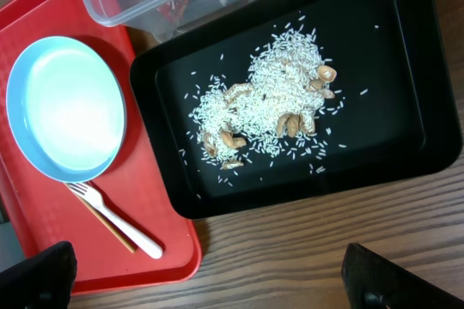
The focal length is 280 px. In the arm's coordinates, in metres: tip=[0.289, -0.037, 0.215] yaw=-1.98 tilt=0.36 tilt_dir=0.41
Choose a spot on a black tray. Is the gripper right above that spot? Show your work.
Black tray: pixel (395, 124)
Spot straight below the gripper: (264, 149)
Error right in the picture: about 0.123 m
Error up in the picture: about 0.030 m
Picture right, in the arm's axes = (cos(yaw), sin(yaw)) = (cos(-1.98), sin(-1.98)) = (-0.398, -0.917)
Picture up, in the arm's axes = (-sin(yaw), cos(yaw)) = (0.917, -0.398)
Move = error right * picture right + error up * picture up = 0.123 * (-0.398, -0.917) + 0.030 * (0.917, -0.398) = (-0.021, -0.125) m
Goal = tip + move = (0.289, -0.037) + (-0.021, -0.125) = (0.268, -0.162) m
Distance to move = sqrt((-0.021)^2 + (-0.125)^2) = 0.127 m
Lined up (within 0.02 m)? 0.127 >= 0.02, so no
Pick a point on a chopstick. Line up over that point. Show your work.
Chopstick: pixel (124, 241)
Spot straight below the gripper: (264, 149)
Error right in the picture: about -0.184 m
Error up in the picture: about -0.137 m
Picture right, in the arm's axes = (cos(yaw), sin(yaw)) = (cos(-1.98), sin(-1.98)) = (-0.398, -0.917)
Picture up, in the arm's axes = (-sin(yaw), cos(yaw)) = (0.917, -0.398)
Move = error right * picture right + error up * picture up = -0.184 * (-0.398, -0.917) + (-0.137) * (0.917, -0.398) = (-0.052, 0.223) m
Goal = tip + move = (0.289, -0.037) + (-0.052, 0.223) = (0.237, 0.186) m
Distance to move = sqrt((-0.052)^2 + 0.223^2) = 0.229 m
Lined up before the move (within 0.02 m)? 0.229 >= 0.02, so no
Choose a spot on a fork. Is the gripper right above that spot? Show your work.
Fork: pixel (80, 188)
Spot straight below the gripper: (264, 149)
Error right in the picture: about -0.250 m
Error up in the picture: about -0.067 m
Picture right, in the arm's axes = (cos(yaw), sin(yaw)) = (cos(-1.98), sin(-1.98)) = (-0.398, -0.917)
Picture up, in the arm's axes = (-sin(yaw), cos(yaw)) = (0.917, -0.398)
Move = error right * picture right + error up * picture up = -0.250 * (-0.398, -0.917) + (-0.067) * (0.917, -0.398) = (0.038, 0.256) m
Goal = tip + move = (0.289, -0.037) + (0.038, 0.256) = (0.327, 0.219) m
Distance to move = sqrt(0.038^2 + 0.256^2) = 0.259 m
Lined up (within 0.02 m)? 0.259 >= 0.02, so no
